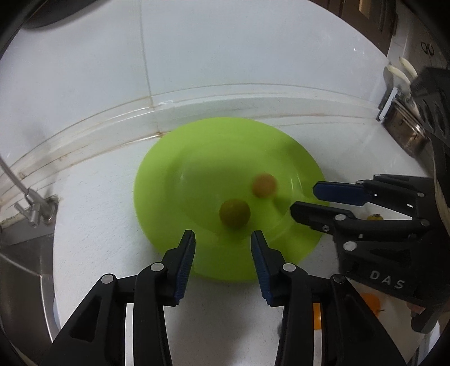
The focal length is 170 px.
Q: Which is more close to camera, the green plate located at (207, 163) or the tan round fruit located at (235, 211)?
A: Looks like the tan round fruit.
Q: How wide is the tan round fruit located at (235, 211), so I know how far to open the claw?
A: The tan round fruit located at (235, 211): about 0.029 meters.
Q: Estimate the true distance between the tan round fruit located at (235, 211) and the green plate located at (207, 163).
A: Somewhere around 0.083 meters.
